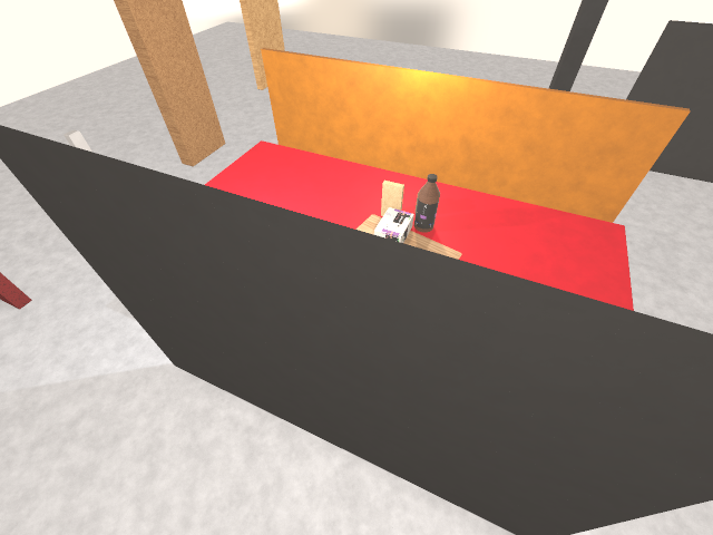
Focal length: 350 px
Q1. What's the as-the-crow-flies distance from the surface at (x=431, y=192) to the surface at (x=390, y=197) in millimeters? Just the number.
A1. 155

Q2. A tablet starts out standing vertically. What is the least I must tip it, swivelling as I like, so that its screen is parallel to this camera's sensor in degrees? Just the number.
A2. 47

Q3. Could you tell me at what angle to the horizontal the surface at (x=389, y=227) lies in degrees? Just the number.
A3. 1

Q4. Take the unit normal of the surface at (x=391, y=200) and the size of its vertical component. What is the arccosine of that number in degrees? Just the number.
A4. 90

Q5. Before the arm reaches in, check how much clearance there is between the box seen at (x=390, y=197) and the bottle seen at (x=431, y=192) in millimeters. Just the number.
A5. 54

